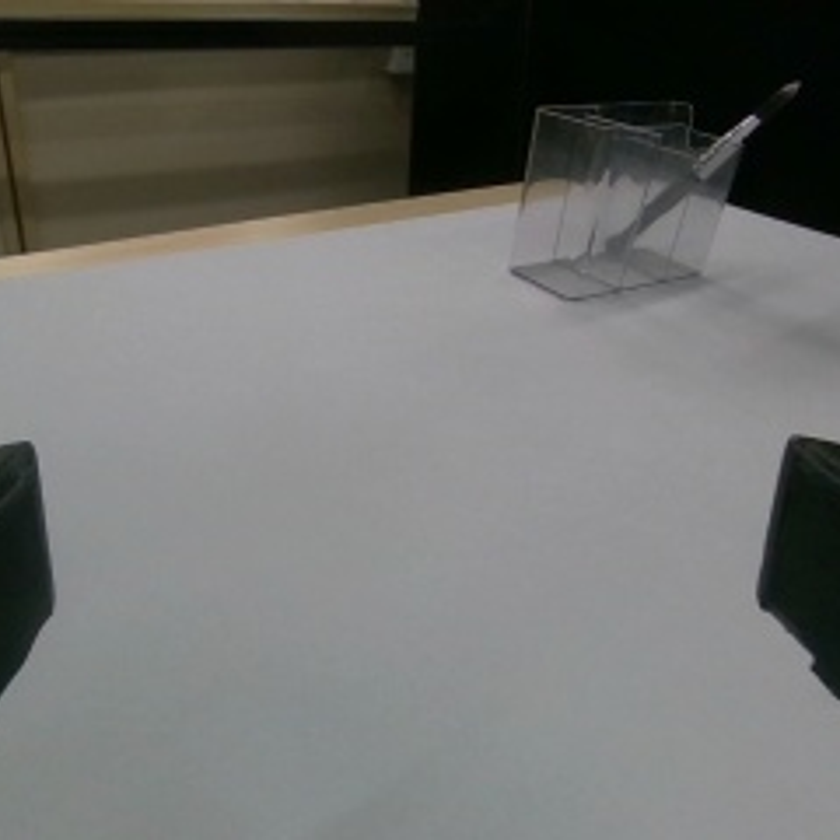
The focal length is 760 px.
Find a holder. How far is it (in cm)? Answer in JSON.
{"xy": [621, 201], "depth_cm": 42.9}
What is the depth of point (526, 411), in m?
0.342
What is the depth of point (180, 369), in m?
0.356
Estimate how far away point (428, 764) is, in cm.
19.1
